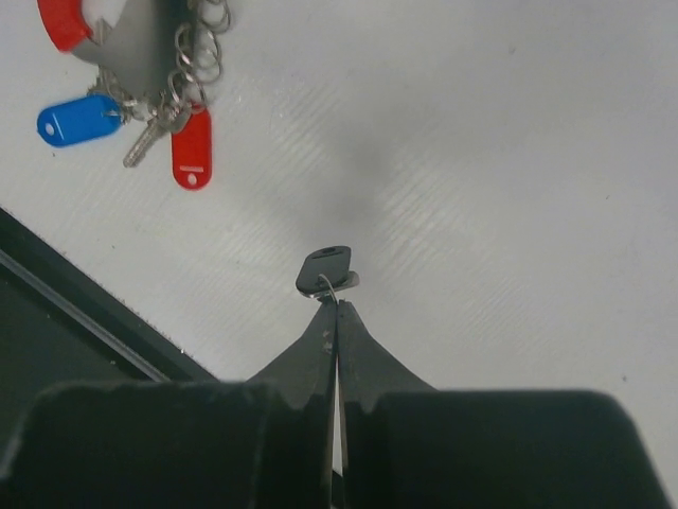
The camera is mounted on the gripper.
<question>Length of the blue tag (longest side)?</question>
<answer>It measures roughly 46 mm.</answer>
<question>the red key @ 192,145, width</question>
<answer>Somewhere near 22 mm.</answer>
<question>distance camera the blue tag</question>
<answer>I'd say 223 mm.</answer>
